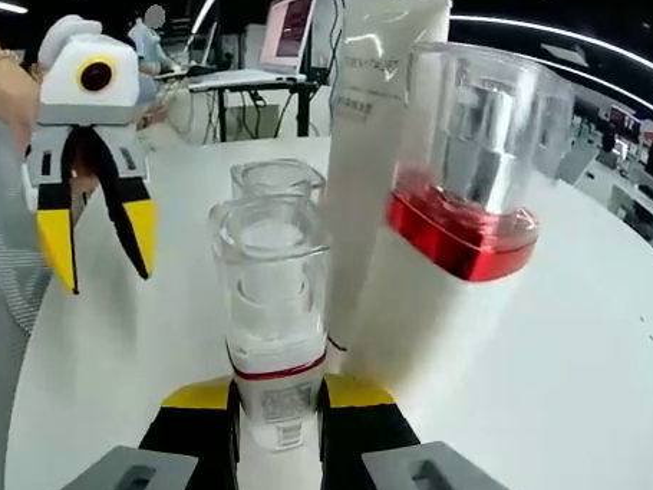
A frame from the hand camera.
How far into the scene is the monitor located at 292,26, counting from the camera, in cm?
61.6cm.
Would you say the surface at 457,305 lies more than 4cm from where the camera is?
Yes.
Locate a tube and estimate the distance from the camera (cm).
378,173, 10.2cm
